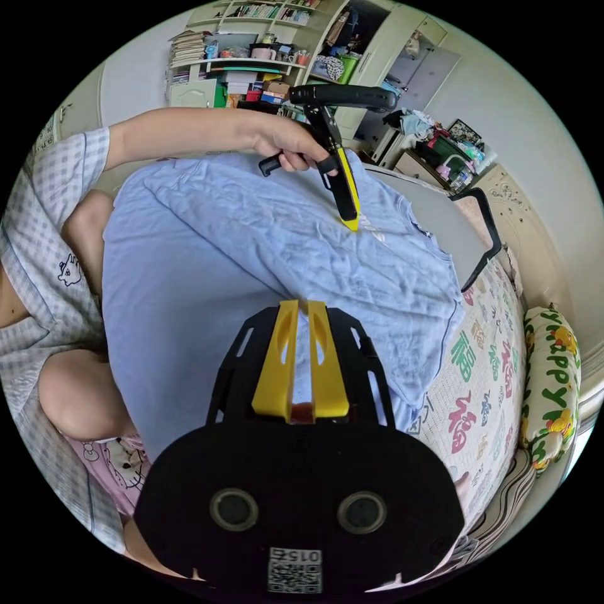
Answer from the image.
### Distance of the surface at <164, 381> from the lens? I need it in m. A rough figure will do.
about 0.15 metres

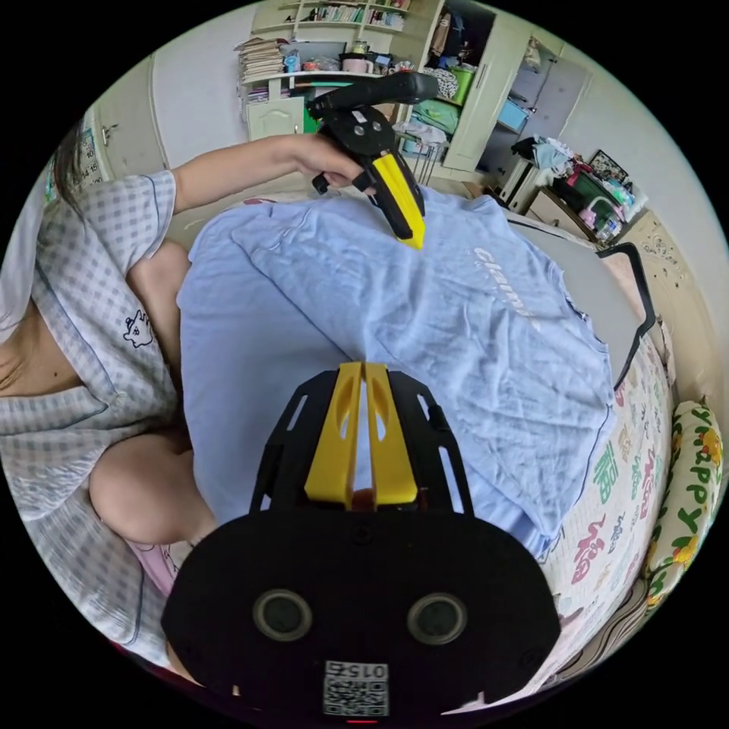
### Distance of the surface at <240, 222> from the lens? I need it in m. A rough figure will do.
about 0.27 metres

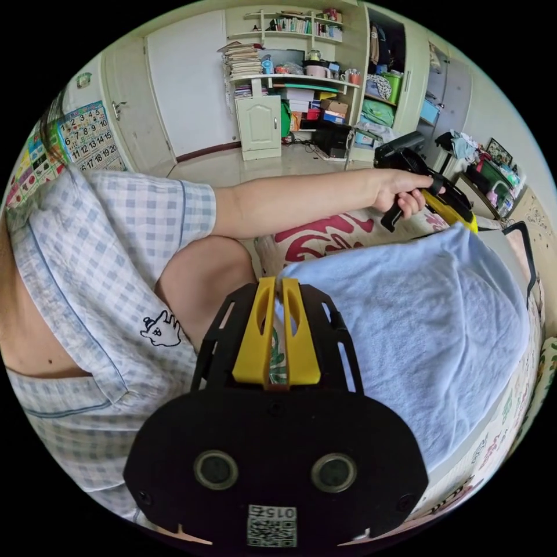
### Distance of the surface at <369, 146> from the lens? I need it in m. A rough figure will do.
about 1.59 metres

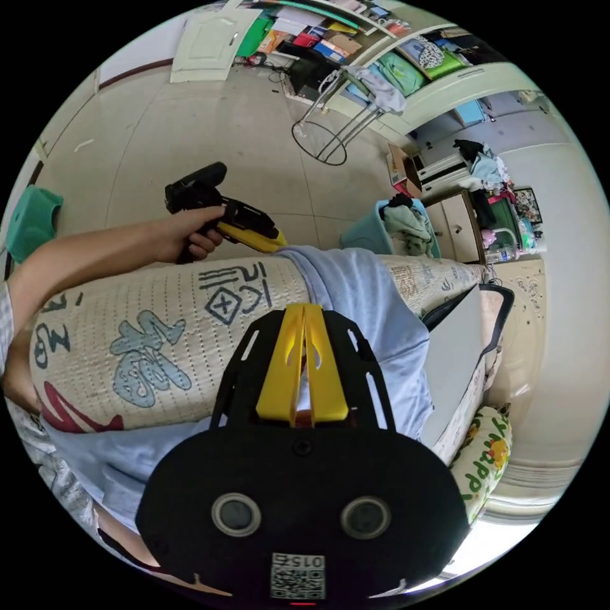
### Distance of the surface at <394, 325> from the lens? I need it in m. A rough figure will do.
about 0.29 metres

